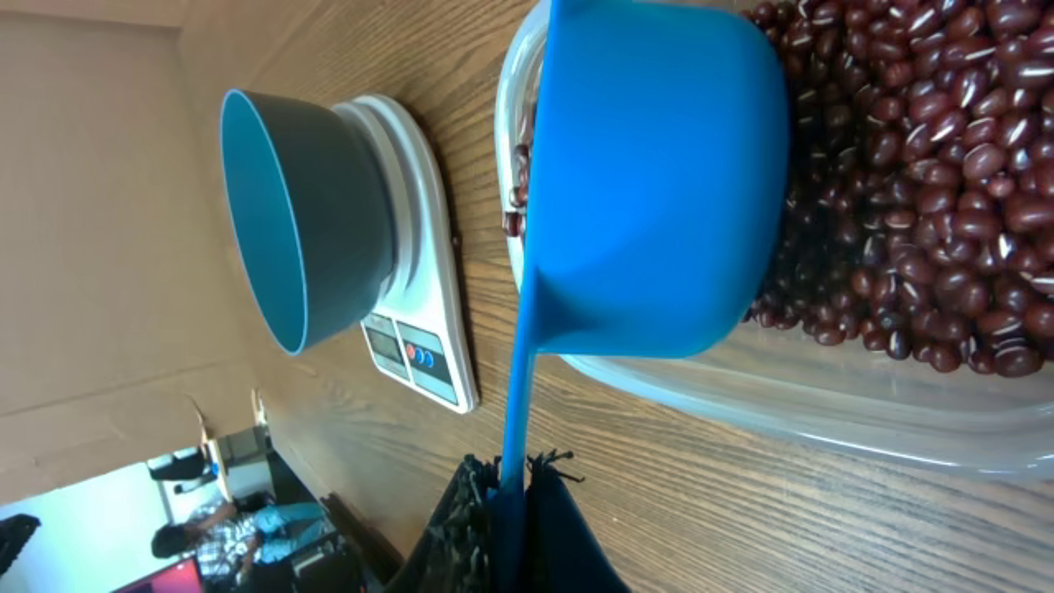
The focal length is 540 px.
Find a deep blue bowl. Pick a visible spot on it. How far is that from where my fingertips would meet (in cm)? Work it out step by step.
Where the fingertips would meet: at (521, 490), depth ≈ 9.5 cm
Deep blue bowl: at (302, 172), depth ≈ 27.7 cm
Forward = object depth - fingertip depth = 27.7 - 9.5 = 18.2 cm
Right of the fingertips ≈ -11.4 cm
Down from the fingertips ≈ -9.8 cm
Distance = √(forward² + right² + down²) = √(18.2² + (-11.4)² + (-9.8)²) = 23.6 cm
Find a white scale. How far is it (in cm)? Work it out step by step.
Pixel: (412, 326)
Opposite edges: (376, 95), (425, 396)
Apparent size = √((425 - 376)² + (396 - 95)²) = 305 px
Physical size ≈ 21.8 cm
Distance = focal length × physical size / apparent size = 540 × 21.8 / 305 = 38.6 cm
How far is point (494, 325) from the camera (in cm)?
34.0
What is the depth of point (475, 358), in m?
0.368
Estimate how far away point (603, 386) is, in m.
0.273
